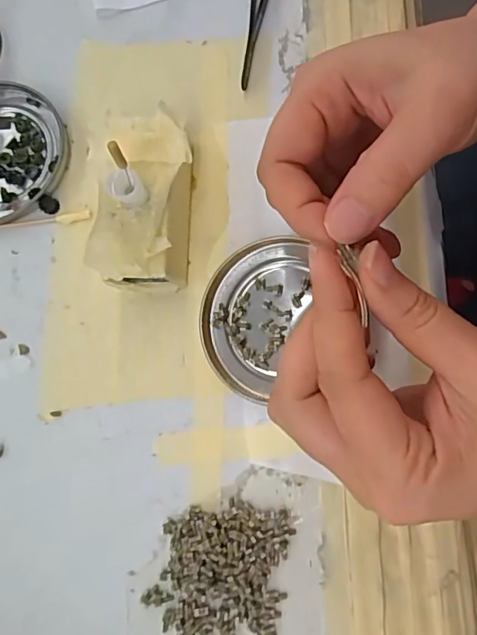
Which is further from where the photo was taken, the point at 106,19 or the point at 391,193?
the point at 106,19

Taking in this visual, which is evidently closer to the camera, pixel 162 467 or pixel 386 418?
pixel 386 418

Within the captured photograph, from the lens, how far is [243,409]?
0.261 m

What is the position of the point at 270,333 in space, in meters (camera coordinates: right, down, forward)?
(0.020, 0.003, 0.255)

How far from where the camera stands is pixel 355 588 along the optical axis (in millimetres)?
244

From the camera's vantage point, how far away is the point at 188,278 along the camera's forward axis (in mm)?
270

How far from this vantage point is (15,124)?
0.294 meters

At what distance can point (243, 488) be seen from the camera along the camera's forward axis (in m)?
0.260

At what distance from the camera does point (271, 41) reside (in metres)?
0.263

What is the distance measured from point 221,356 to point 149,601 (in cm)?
11.0

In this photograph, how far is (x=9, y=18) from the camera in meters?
0.301

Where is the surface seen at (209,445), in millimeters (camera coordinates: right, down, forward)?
(-8, 55, 264)

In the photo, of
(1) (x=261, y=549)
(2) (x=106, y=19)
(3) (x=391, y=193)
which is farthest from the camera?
(2) (x=106, y=19)

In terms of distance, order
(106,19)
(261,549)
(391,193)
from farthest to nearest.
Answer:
(106,19) > (261,549) > (391,193)

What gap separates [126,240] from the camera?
242mm

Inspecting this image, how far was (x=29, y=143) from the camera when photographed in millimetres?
291

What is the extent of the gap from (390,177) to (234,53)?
161mm

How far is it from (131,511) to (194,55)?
237 millimetres

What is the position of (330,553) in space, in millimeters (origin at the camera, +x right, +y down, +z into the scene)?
(47, 102, 250)

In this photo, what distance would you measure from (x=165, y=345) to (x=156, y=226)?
6.3cm

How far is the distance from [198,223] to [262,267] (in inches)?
1.66

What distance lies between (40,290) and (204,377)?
9.8 cm

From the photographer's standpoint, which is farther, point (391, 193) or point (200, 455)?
point (200, 455)
